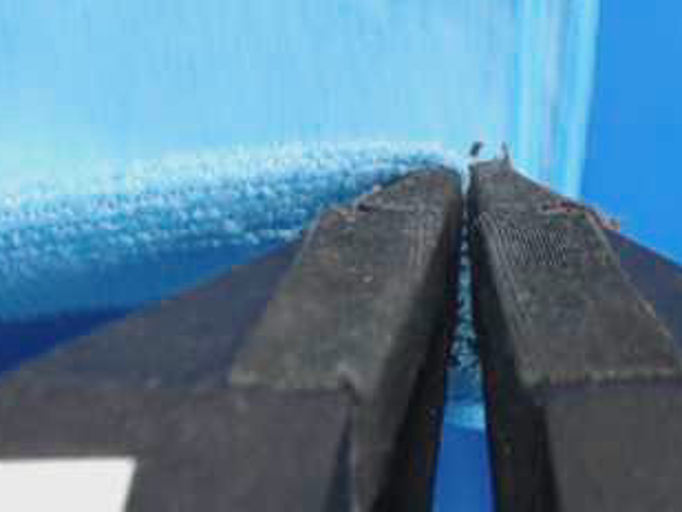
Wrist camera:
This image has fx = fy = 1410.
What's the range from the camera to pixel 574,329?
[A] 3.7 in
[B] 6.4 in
[A]
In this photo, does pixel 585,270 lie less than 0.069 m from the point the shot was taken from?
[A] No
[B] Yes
[A]
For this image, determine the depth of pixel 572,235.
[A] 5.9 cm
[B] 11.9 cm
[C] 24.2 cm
[B]
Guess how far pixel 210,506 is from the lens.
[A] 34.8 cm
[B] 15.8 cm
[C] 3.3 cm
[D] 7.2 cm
[D]
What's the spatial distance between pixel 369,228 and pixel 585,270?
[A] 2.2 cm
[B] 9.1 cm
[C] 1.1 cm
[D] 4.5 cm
[A]
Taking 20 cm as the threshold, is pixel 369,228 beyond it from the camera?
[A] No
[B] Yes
[A]
